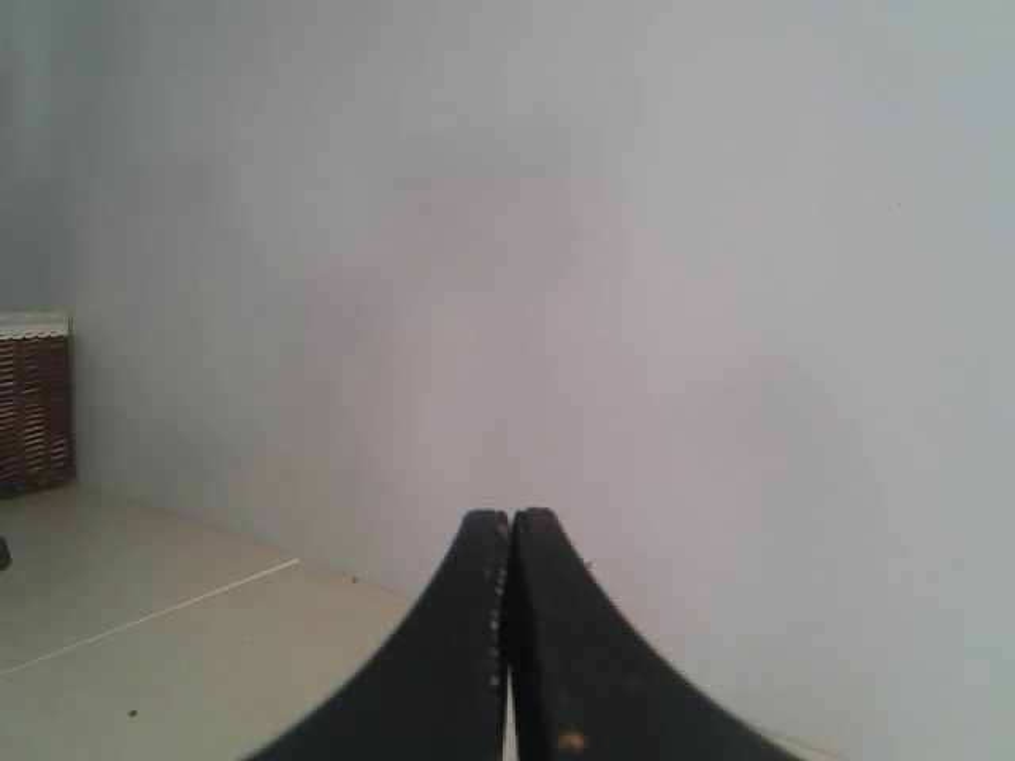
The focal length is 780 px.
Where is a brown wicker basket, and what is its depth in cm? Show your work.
Location: (34, 397)
Endpoints: (38, 311), (38, 490)
Span in pixels = 490 − 311 = 179 px
True span ≈ 31.9 cm
Distance = focal length × true span ÷ span in pixels = 780 × 31.9 ÷ 179 = 139.0 cm
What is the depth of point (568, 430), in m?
0.87
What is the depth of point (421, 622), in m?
0.09
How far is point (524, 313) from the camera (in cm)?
88.0
